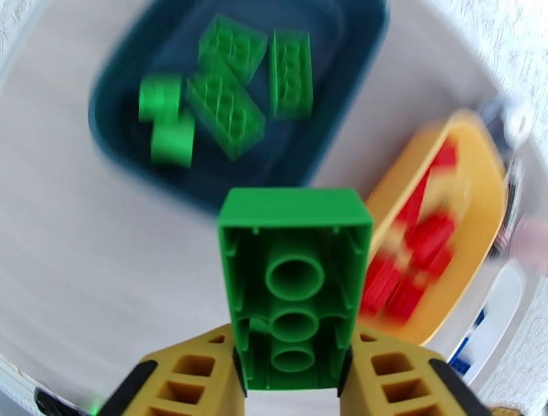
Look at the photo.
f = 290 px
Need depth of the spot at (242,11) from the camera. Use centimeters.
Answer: Close to 22.0 cm.
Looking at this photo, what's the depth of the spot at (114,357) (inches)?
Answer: Depth: 8.9 in.
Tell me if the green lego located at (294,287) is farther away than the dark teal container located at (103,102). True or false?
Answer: false
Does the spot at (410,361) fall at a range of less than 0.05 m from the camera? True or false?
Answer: false
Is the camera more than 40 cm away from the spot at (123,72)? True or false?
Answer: false
